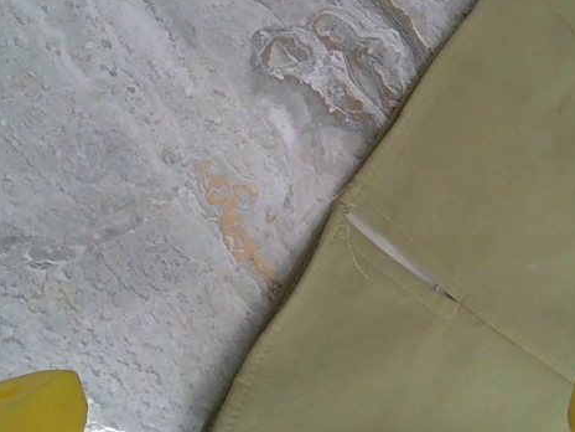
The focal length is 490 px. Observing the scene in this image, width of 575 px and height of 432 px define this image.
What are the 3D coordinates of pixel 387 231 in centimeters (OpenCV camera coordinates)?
(4.7, 0.7, 22.9)

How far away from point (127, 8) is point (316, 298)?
13.9 cm

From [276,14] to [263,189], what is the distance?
0.235 feet

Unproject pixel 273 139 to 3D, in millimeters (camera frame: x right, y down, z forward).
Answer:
(-6, -32, 204)

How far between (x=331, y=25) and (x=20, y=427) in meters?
0.184

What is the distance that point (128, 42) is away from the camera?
0.180 meters

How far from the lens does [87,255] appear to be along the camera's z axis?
0.183 meters

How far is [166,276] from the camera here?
194 millimetres

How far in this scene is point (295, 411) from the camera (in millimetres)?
220

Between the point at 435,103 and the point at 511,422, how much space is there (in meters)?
0.188

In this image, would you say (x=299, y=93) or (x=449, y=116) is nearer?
(x=299, y=93)

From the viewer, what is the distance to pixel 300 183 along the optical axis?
8.28 inches

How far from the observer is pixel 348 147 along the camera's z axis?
0.217 meters

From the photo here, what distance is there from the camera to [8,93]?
168mm

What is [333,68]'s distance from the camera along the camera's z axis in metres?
0.211

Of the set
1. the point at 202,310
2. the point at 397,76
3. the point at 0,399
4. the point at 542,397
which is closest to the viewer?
the point at 0,399

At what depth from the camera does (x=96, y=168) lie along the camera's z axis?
181 mm

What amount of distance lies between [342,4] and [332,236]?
0.101 m

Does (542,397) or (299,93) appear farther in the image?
(542,397)

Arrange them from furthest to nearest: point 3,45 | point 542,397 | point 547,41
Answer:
1. point 542,397
2. point 547,41
3. point 3,45

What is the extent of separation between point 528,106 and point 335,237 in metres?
0.134

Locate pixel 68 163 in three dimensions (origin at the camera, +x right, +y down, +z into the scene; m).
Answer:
(-0.077, -0.019, 0.177)

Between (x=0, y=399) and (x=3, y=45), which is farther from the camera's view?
(x=3, y=45)
